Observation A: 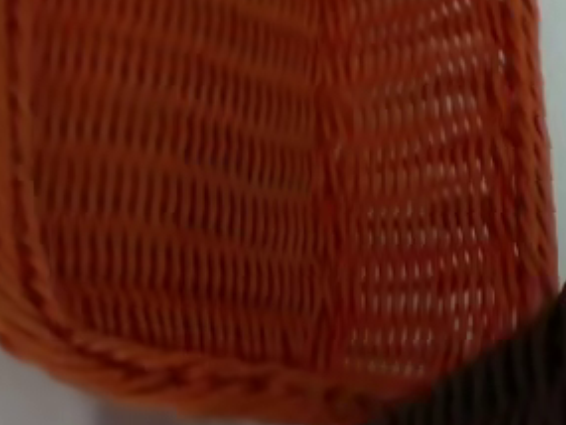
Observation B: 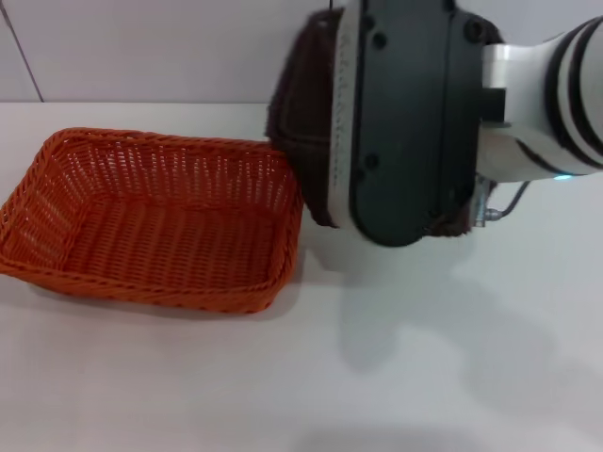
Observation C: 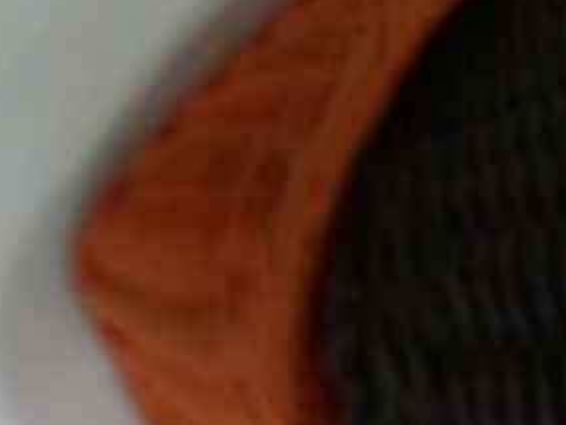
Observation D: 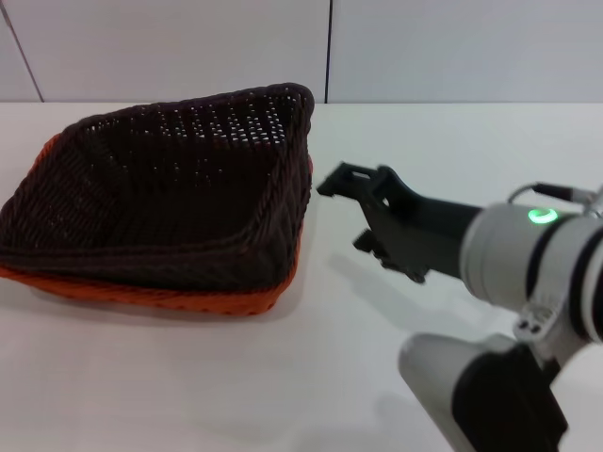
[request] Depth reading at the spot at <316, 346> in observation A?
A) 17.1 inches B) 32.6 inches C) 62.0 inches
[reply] A) 17.1 inches
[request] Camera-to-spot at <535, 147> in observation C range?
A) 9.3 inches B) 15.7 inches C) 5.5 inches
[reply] A) 9.3 inches
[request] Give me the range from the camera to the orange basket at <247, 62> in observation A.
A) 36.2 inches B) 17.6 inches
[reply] B) 17.6 inches
